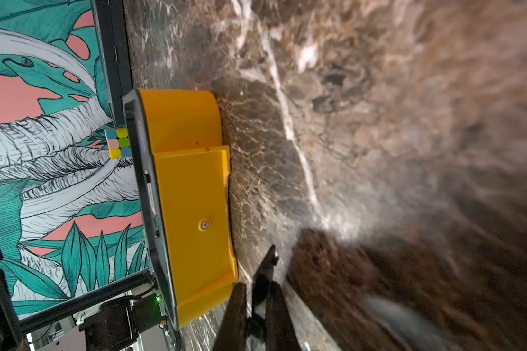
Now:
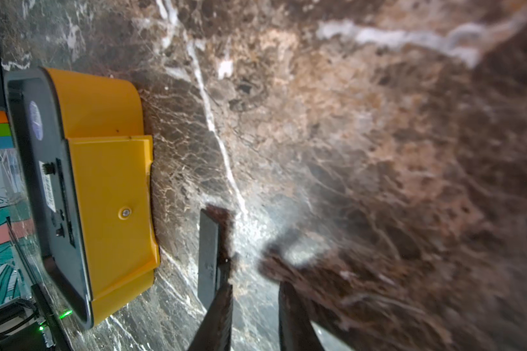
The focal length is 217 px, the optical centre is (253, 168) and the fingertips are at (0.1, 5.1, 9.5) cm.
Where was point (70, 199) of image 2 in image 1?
[157, 208]
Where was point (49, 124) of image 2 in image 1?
[146, 139]
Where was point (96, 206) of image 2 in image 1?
[178, 217]
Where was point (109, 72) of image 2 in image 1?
[194, 84]
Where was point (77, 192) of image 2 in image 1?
[162, 203]
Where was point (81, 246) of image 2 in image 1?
[166, 254]
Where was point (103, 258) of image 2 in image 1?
[185, 267]
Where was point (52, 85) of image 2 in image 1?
[142, 105]
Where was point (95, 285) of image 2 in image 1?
[178, 293]
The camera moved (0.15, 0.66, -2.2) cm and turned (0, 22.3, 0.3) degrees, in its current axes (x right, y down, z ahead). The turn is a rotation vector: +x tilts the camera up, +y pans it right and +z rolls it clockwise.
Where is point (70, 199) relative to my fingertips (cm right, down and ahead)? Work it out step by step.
In image 1: (157, 208)
Lens distortion: small
Without the rotation = (157, 208) rotated by (0, -22.3, -0.3) degrees = (27, 222)
Disparity in x = 27 - 70 = -43 px
Pixels from centre = 27 - 253 = -226 px
Depth = (focal length × move right - pixels from centre × move ahead) / disparity = (217 × 0.15 - (-226) × (-2.2)) / (-43) = (32.55 - 497.2) / (-43) = -464.65 / (-43) = 10.8 cm
Right of the camera ≈ -9.2 cm
Down from the camera ≈ 1.4 cm
From the fingertips = (right, down, depth) - fingertips = (-9.2, 1.4, 10.8) - (0.1, 5.1, 9.5) = (-9.3, -3.7, 1.3) cm
Between the fingers? no
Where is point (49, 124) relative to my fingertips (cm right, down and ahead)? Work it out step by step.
In image 1: (146, 139)
Lens distortion: small
Without the rotation = (146, 139) rotated by (0, -22.3, -0.3) degrees = (7, 130)
Disparity in x = 7 - 49 = -42 px
Pixels from centre = 7 - 253 = -246 px
Depth = (focal length × move right - pixels from centre × move ahead) / disparity = (217 × 0.15 - (-246) × (-2.2)) / (-42) = (32.55 - 541.2) / (-42) = -508.65 / (-42) = 12.1 cm
Right of the camera ≈ -11.5 cm
Down from the camera ≈ -2.3 cm
From the fingertips = (right, down, depth) - fingertips = (-11.5, -2.3, 12.1) - (0.1, 5.1, 9.5) = (-11.6, -7.4, 2.6) cm
Between the fingers? no
